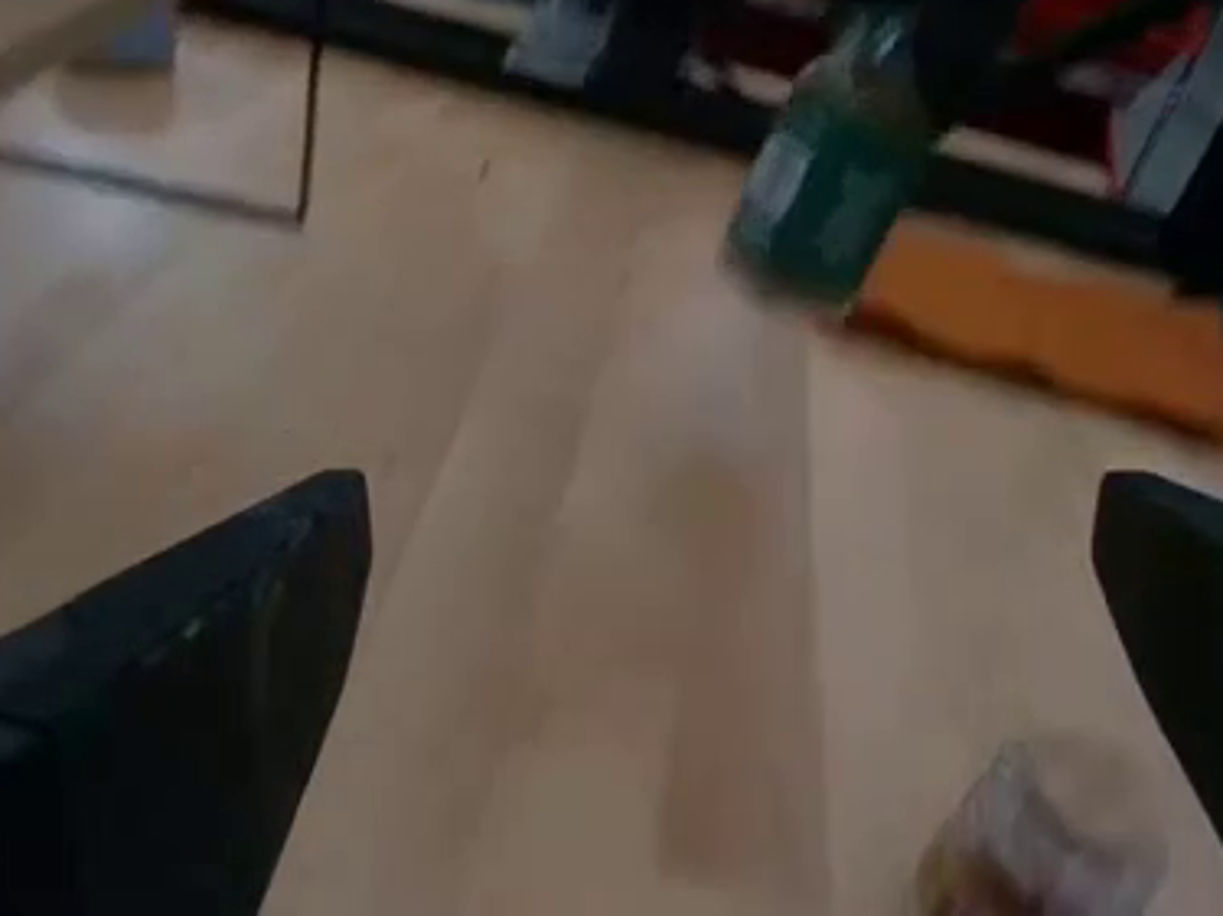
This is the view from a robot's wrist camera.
physical length of the green-lidded jar at (849, 145) - 9.7 centimeters.
the green-lidded jar at (849, 145) span across - 5.1 centimeters.
